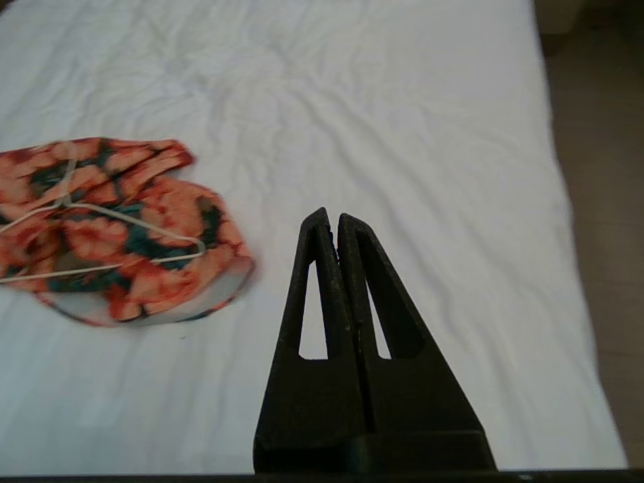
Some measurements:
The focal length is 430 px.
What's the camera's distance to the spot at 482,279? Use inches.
22.6 in
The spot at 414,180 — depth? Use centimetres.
66.1 cm
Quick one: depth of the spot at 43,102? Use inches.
30.6 in
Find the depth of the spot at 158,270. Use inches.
22.3 in
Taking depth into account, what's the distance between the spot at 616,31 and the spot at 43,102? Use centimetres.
211.0 cm
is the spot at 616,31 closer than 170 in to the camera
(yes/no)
yes
